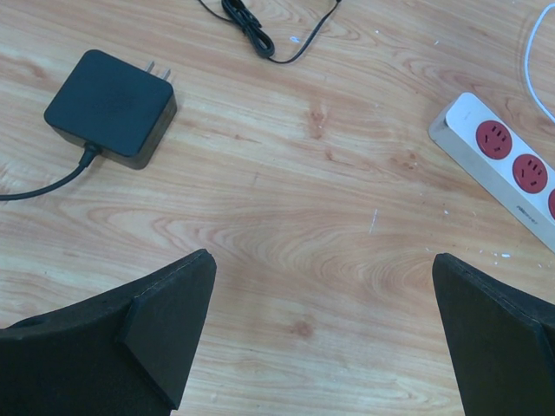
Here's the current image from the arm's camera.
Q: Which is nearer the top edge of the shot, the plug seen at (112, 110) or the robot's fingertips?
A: the plug seen at (112, 110)
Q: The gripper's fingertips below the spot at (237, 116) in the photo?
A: yes
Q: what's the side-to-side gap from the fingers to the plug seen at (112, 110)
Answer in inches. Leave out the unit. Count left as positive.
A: 5.7
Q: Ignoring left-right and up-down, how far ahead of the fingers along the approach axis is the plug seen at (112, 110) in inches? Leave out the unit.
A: 5.0
